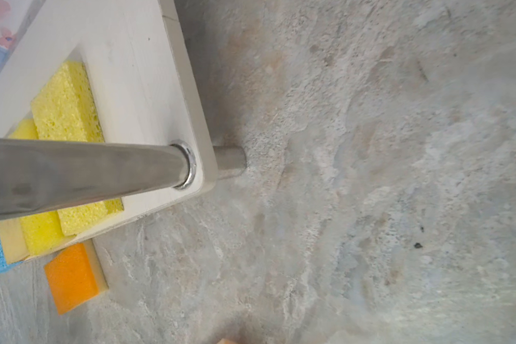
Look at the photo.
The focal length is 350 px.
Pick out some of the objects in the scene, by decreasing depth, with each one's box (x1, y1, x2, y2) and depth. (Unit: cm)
1. orange sponge: [44, 240, 107, 314], 44.8 cm
2. yellow sponge: [9, 118, 67, 256], 34.0 cm
3. yellow sponge: [31, 62, 124, 236], 28.3 cm

